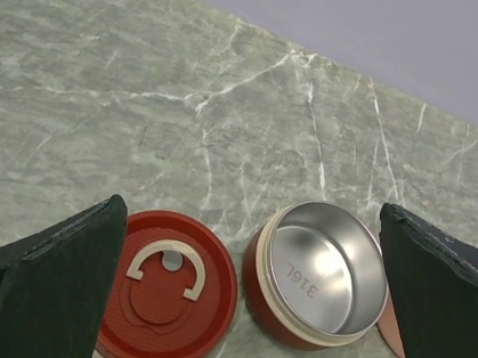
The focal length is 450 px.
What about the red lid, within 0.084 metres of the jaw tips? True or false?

False

